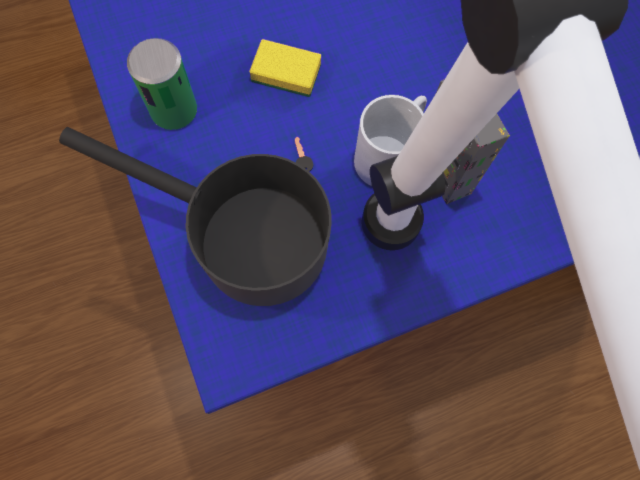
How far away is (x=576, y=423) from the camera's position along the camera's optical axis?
1357 millimetres

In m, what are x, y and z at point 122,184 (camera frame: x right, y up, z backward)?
(-0.506, 0.142, -1.523)

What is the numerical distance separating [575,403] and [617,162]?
48.36 inches

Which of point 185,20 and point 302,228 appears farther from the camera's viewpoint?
point 185,20

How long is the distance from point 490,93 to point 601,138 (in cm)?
10.4

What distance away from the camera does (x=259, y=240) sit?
2.563ft

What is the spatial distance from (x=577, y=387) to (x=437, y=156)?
1082 millimetres

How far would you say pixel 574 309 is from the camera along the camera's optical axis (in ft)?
4.728

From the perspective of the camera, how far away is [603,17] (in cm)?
31.1

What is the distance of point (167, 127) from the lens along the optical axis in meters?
0.824

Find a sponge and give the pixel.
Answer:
(285,68)

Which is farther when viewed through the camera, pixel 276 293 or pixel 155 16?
pixel 155 16

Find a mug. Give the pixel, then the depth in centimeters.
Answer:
(385,130), 81.7 centimeters

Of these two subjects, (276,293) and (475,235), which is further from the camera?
(475,235)

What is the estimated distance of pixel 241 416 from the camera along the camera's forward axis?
4.423ft

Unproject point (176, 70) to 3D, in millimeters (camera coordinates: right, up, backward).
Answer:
(-176, 207, -728)

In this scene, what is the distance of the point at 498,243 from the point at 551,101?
0.500 meters

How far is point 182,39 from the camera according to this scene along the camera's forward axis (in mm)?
883

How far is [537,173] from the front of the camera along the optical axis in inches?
32.44
